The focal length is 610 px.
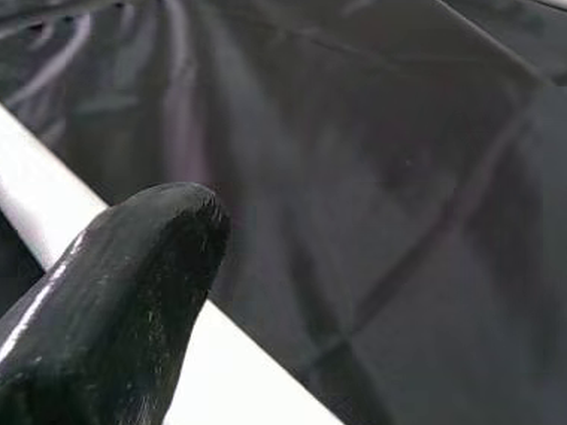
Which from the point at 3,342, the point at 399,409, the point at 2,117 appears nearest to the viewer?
the point at 3,342

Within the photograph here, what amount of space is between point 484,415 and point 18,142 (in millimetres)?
213

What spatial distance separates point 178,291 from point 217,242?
0.064 feet

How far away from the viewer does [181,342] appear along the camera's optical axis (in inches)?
3.50

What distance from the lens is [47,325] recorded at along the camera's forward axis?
0.07 meters

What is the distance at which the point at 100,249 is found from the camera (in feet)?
0.25

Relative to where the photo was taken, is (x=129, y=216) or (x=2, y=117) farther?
(x=2, y=117)

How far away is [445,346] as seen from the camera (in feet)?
0.72

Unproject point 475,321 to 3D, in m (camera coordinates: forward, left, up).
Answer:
(0.230, -0.074, -0.042)

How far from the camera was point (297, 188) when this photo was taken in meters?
0.29

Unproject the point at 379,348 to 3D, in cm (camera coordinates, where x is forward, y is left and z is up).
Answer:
(21.9, -3.5, -4.8)

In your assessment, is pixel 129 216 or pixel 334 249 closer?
pixel 129 216

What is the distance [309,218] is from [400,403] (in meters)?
0.10

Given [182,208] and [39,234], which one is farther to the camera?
[39,234]

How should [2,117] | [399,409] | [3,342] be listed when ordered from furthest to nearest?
[2,117] > [399,409] > [3,342]

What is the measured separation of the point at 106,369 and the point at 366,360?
0.526ft

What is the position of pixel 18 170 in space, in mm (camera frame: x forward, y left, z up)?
(255, 106, 18)

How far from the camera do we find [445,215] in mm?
280

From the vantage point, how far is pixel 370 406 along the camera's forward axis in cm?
19.9

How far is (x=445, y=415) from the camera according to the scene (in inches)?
7.74

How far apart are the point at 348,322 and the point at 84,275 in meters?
0.17

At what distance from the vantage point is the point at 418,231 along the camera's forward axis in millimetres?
272

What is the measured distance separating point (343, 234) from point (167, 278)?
0.642 ft
